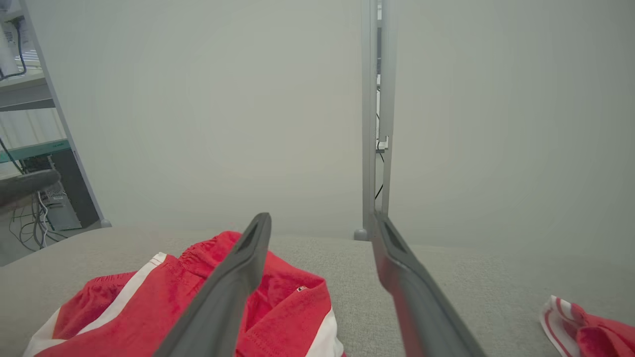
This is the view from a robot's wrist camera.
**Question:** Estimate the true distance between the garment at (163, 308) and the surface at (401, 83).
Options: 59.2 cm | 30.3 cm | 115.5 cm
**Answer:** 59.2 cm

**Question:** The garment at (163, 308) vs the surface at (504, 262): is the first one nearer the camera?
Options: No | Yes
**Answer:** Yes

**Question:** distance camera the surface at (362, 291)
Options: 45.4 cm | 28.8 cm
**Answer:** 28.8 cm

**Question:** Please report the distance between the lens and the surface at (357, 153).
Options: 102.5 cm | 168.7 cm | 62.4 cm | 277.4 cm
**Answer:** 62.4 cm

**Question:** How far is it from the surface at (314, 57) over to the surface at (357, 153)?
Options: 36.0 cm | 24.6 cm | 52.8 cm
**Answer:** 24.6 cm

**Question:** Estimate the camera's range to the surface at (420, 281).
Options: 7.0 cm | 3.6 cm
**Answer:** 7.0 cm

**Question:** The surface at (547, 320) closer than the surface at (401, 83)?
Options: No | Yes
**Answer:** Yes

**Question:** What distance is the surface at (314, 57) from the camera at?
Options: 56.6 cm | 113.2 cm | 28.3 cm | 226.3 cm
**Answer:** 56.6 cm

